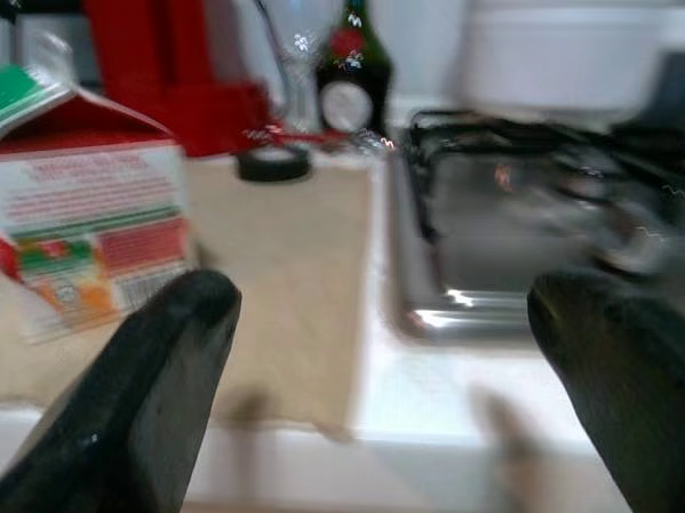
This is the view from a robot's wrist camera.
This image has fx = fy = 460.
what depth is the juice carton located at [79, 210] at 16.7 cm
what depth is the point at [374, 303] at 21.2 cm
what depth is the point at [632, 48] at 37.7 cm
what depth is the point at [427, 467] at 13.9 cm
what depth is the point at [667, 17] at 37.4 cm
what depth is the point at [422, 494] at 14.3 cm
